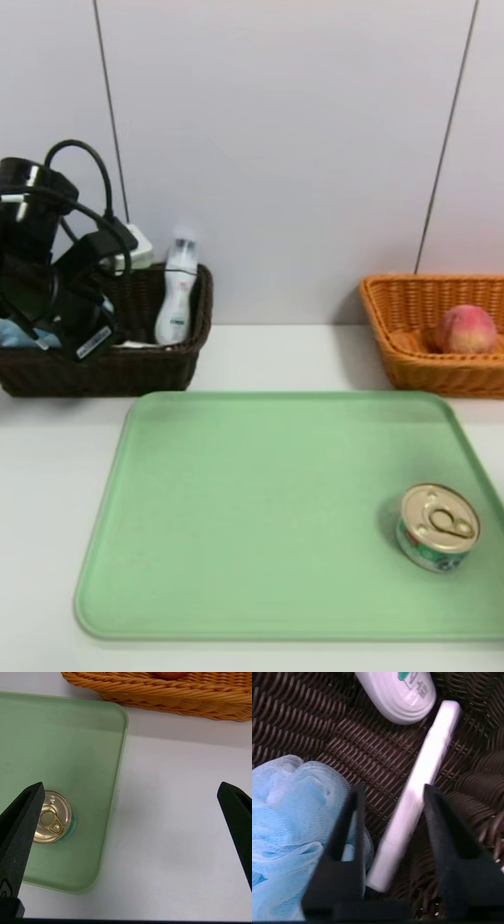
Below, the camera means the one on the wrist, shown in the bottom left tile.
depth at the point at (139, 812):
0.302 m.
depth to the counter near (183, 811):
0.301 m.
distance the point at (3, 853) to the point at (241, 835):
0.092 m.
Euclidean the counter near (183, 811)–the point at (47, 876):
0.194 m.
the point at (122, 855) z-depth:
0.289 m.
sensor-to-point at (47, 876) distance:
0.283 m.
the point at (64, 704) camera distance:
0.348 m.
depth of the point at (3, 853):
0.071 m.
